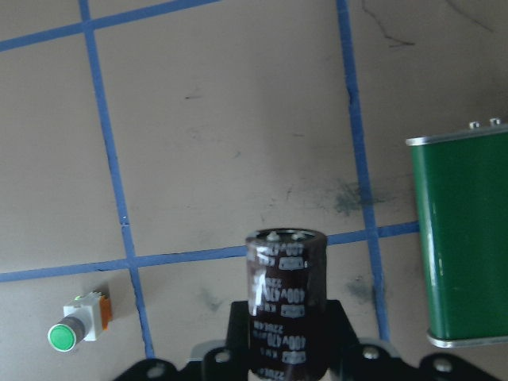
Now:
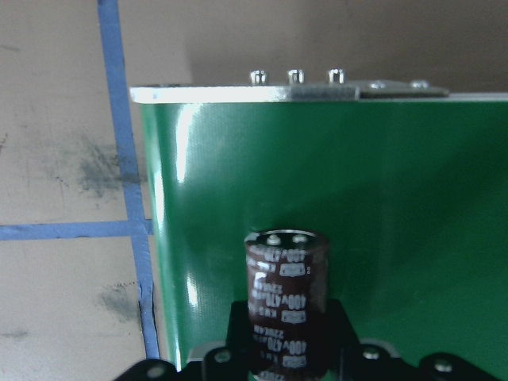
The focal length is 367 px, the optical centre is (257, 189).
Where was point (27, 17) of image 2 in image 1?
[309, 117]
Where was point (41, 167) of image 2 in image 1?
[312, 201]
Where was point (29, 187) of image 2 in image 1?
[304, 215]
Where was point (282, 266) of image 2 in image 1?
moved
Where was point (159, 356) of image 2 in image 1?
[388, 330]
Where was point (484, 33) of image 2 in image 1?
out of view
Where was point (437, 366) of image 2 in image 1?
on the gripper
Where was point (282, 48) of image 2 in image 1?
[458, 112]
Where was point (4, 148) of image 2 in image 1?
[291, 192]
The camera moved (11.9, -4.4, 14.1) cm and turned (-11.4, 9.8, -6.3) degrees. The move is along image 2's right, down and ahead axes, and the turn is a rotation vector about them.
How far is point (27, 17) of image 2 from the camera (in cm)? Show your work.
In image 1: (309, 117)
Lens distortion: small
Without the rotation = (309, 117) rotated by (11.4, -9.8, 6.3) degrees = (259, 41)
Disparity in x = 259 - 27 = 232 px
Pixels from centre = 259 - 257 = 2 px
Depth = (focal length × move right - pixels from centre × move ahead) / disparity = (367 × 11.9 - 2 × 14.1) / 232 = (4367.3 - 28.2) / 232 = 4339.1 / 232 = 18.7 cm
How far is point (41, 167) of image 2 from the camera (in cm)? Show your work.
In image 1: (312, 201)
Lens distortion: small
Without the rotation = (312, 201) rotated by (11.4, -9.8, 6.3) degrees = (251, 130)
Disparity in x = 251 - 41 = 210 px
Pixels from centre = 251 - 257 = -6 px
Depth = (focal length × move right - pixels from centre × move ahead) / disparity = (367 × 11.9 - (-6) × 14.1) / 210 = (4367.3 - (-84.6)) / 210 = 4451.9 / 210 = 21.2 cm
